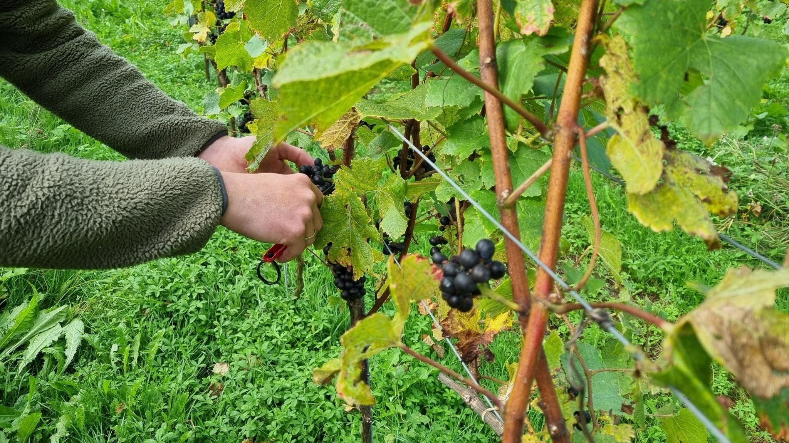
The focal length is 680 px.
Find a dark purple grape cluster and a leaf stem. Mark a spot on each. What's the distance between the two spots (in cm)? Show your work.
Dark purple grape cluster: at (467, 273), depth ≈ 45.3 cm
Leaf stem: at (493, 91), depth ≈ 44.4 cm
Difference across the image ≈ 12.0 cm
Depth difference = 45.3 − 44.4 = 0.9 cm
Distance = √(difference across the image² + depth difference²) = √(12.0² + 0.9²) = 12.0 cm
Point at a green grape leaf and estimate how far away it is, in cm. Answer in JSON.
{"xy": [336, 76], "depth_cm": 39.4}
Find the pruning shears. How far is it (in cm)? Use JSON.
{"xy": [276, 254], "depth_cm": 78.6}
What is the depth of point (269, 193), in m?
0.731
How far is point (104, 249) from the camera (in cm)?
67.8
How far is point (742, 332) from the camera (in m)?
0.337
